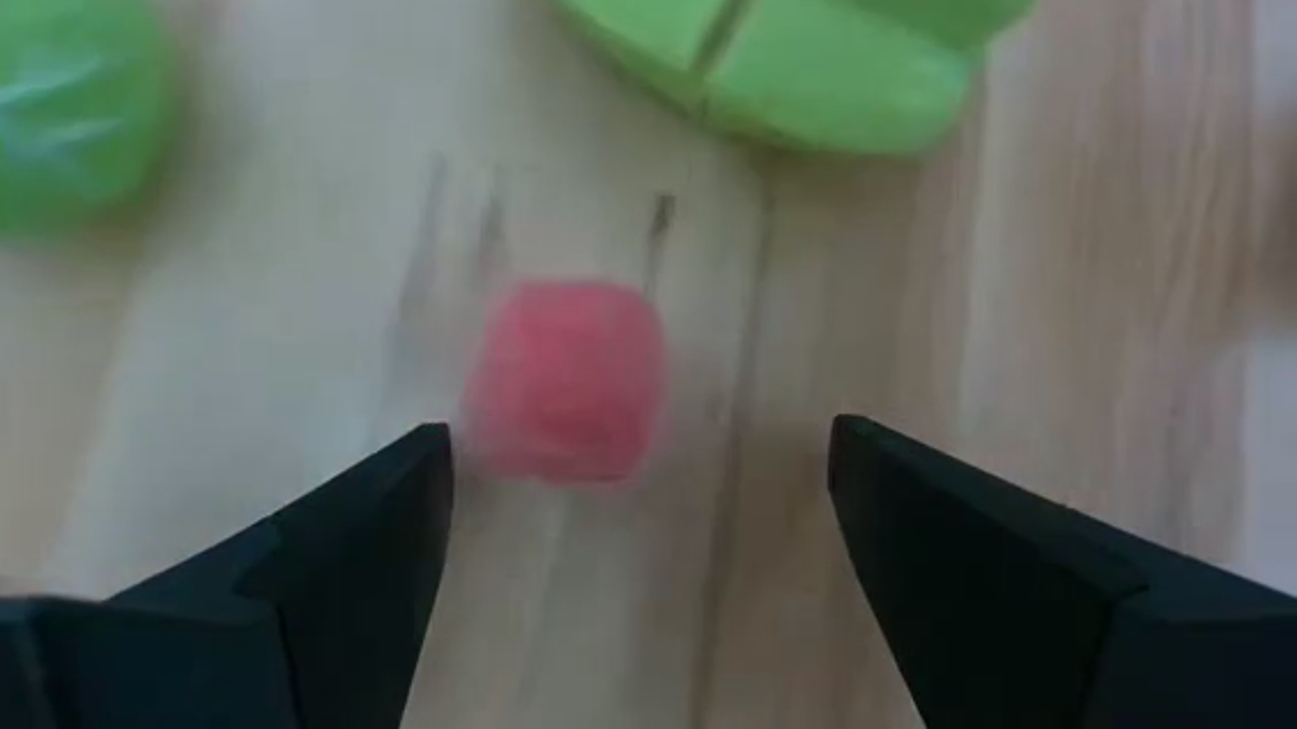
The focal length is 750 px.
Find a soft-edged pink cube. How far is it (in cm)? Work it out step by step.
Location: (564, 394)
Edges: (551, 481), (580, 281)
Apparent size = √((580 - 551)² + (481 - 281)²) = 202 px
Actual size ≈ 3.1 cm
Depth = focal length × actual size / apparent size = 750 × 3.1 / 202 = 11.5 cm
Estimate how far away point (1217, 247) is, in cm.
11.8
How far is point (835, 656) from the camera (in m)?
0.107
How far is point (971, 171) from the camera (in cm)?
12.0
